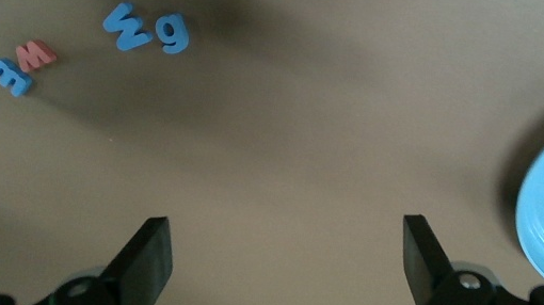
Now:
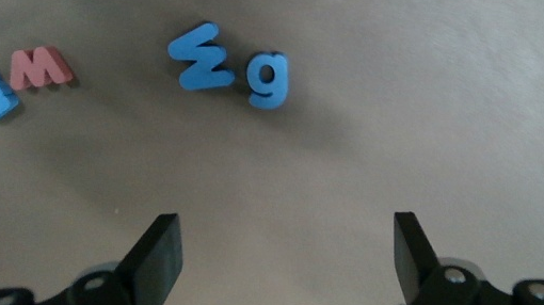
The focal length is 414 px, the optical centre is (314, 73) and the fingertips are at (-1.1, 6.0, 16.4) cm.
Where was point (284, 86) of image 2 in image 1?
[182, 35]
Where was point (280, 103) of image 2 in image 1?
[184, 47]
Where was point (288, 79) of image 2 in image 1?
[185, 29]
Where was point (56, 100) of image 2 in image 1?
[52, 74]
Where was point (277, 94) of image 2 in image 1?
[179, 41]
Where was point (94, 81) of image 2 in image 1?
[70, 56]
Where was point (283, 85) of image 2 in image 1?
[181, 34]
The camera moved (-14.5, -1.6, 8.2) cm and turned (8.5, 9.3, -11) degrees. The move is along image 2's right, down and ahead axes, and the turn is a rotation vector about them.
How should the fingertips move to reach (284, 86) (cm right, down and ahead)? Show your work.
Same point in image 1: (182, 35)
Lens distortion: small
Without the rotation = (182, 35) rotated by (-8.5, -9.3, 11) degrees = (109, 63)
Shift in x = 109 - 284 = -175 px
Pixels from centre = 109 - 314 = -205 px
Depth = (focal length * move right - pixels from centre * move ahead) / shift = (414 * (-14.5) - (-205) * 8.2) / (-175) = (-6003 - (-1681)) / (-175) = -4322 / (-175) = 24.7 cm
Right of the camera = (x - centre x) * depth / focal length = (284 - 314) * 24.7 / 414 = -1.8 cm
Down from the camera = (y - centre y) * depth / focal length = (86 - 73) * 24.7 / 414 = 0.8 cm
Offset = (right, down, depth) - fingertips = (-1.8, 0.8, 24.7) - (-1.1, 6.0, 16.4) = (-0.7, -5.2, 8.3) cm
Between the fingers? no
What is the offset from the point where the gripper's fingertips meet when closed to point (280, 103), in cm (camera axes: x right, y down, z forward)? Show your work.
Same point in image 1: (184, 47)
Lens distortion: small
Without the rotation = (184, 47) rotated by (-8.5, -9.3, 11) degrees = (108, 76)
Shift in x = 108 - 280 = -172 px
Pixels from centre = 108 - 314 = -206 px
Depth = (focal length * move right - pixels from centre * move ahead) / shift = (414 * (-14.5) - (-206) * 8.2) / (-172) = (-6003 - (-1689.2)) / (-172) = -4313.8 / (-172) = 25.1 cm
Right of the camera = (x - centre x) * depth / focal length = (280 - 314) * 25.1 / 414 = -2.1 cm
Down from the camera = (y - centre y) * depth / focal length = (103 - 73) * 25.1 / 414 = 1.8 cm
Offset = (right, down, depth) - fingertips = (-2.1, 1.8, 25.1) - (-1.1, 6.0, 16.4) = (-1.0, -4.2, 8.7) cm
Between the fingers? no
